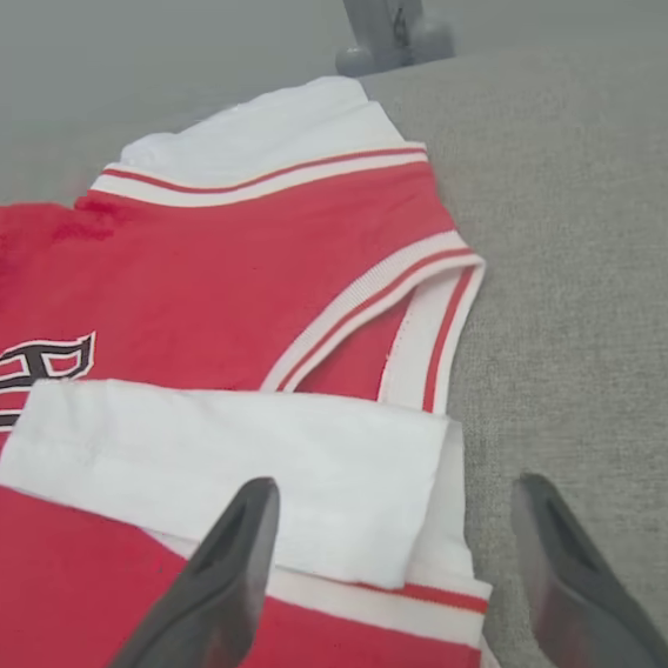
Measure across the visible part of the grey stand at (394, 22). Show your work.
Physical size ≈ 9.0 cm
Opposite edges: (349, 23), (442, 22)
Size in the image = √((442 - 349)² + (23 - 22)²) = 93 px
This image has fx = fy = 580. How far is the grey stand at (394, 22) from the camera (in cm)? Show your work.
Distance from the camera = focal length · physical size / size in the image = 580 · 9.0 / 93 = 56.1 cm
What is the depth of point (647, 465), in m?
0.16
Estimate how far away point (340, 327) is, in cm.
20.1
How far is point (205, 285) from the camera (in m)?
0.23
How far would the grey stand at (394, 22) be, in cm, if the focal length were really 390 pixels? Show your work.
Distance from the camera = focal length · physical size / size in the image = 390 · 9.0 / 93 = 37.7 cm
